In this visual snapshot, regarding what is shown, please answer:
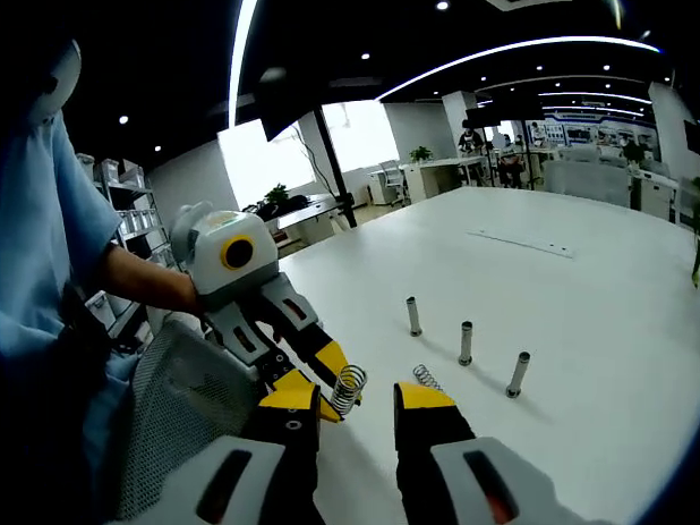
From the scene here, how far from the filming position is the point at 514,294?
0.310 m

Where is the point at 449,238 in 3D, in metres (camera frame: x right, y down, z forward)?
(0.256, -0.064, 0.581)

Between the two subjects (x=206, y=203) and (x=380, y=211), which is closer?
(x=206, y=203)

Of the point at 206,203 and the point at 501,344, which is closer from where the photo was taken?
the point at 206,203

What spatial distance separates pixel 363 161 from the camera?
15.781 ft

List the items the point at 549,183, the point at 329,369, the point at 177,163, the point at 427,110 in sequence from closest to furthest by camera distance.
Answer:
the point at 329,369 < the point at 549,183 < the point at 177,163 < the point at 427,110

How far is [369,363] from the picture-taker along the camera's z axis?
0.287 m

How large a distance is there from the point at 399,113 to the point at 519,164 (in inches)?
117.51

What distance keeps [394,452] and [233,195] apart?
4.660 m

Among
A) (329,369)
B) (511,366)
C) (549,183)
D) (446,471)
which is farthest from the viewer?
(549,183)

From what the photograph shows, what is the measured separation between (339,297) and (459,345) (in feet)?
0.849

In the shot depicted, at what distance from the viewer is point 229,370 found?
0.279 metres

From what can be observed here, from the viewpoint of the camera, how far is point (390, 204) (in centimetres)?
467.5

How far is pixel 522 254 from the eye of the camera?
0.403m

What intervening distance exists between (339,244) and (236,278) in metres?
0.621

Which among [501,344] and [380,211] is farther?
[380,211]

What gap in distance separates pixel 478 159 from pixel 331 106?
3162 millimetres

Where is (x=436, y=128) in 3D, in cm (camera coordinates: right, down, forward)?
(218.6, -347.8, 518.9)

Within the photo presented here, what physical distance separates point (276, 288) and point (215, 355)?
0.586 ft

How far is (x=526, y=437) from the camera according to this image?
0.414 ft

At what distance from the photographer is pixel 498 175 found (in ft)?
11.271

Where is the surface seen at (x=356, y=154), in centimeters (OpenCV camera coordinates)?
(11.7, -228.6, 471.9)

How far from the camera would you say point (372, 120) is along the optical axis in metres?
4.627
